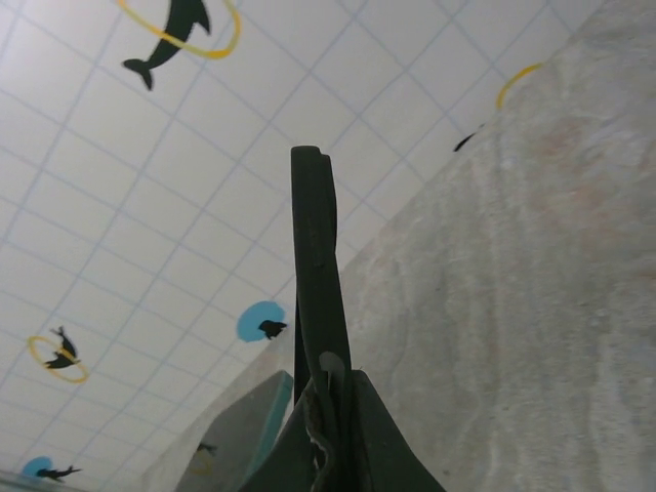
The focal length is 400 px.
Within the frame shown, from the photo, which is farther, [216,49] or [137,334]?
[137,334]

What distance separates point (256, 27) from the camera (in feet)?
1.36

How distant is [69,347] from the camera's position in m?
0.60

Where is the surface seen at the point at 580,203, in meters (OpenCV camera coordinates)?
(0.189, -0.033, 0.303)

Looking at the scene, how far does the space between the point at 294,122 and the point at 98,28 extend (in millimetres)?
216

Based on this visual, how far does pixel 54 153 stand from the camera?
1.496 ft

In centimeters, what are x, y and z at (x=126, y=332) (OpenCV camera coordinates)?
(-30.9, 12.9, 59.9)

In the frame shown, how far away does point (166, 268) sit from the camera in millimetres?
549

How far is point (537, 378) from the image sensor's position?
0.847 feet

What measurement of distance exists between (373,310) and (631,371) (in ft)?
0.84

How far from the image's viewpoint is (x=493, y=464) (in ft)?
0.82

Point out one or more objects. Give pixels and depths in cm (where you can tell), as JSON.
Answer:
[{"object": "phone", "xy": [231, 441]}, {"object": "case", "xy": [313, 256], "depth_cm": 9.6}]

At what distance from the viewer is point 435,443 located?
29.3cm

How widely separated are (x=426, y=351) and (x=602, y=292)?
0.472 ft

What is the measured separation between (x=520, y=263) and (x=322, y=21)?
312 mm

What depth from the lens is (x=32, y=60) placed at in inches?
16.08

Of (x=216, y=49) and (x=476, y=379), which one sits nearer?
(x=476, y=379)

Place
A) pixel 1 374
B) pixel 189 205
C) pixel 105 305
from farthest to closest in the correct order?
pixel 1 374 → pixel 105 305 → pixel 189 205
